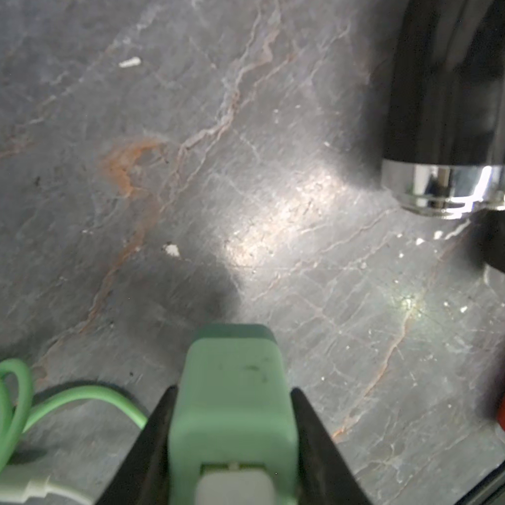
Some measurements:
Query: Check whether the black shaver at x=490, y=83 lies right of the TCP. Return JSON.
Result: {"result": true}
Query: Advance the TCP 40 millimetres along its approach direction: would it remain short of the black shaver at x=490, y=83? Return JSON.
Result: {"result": false}
